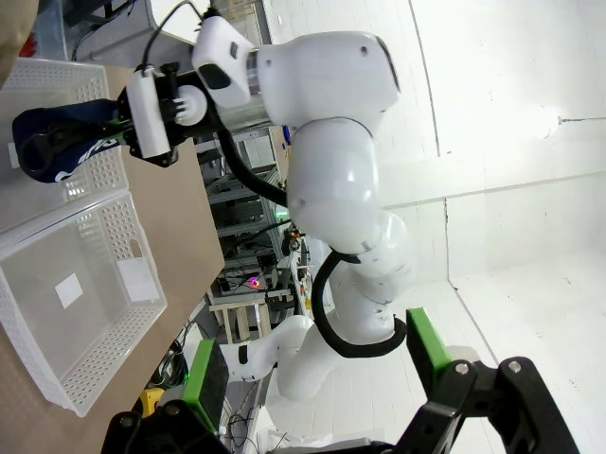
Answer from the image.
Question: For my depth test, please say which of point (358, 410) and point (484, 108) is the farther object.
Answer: The more distant is point (484, 108).

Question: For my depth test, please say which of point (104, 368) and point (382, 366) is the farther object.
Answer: The more distant is point (382, 366).

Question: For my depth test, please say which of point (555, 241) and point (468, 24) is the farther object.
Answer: The more distant is point (555, 241).

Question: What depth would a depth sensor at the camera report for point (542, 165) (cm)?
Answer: Point (542, 165) sits about 315 centimeters away.

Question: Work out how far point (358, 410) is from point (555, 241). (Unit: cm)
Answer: I get 312 centimeters.

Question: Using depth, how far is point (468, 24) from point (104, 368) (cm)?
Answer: Best guess: 403 centimeters.

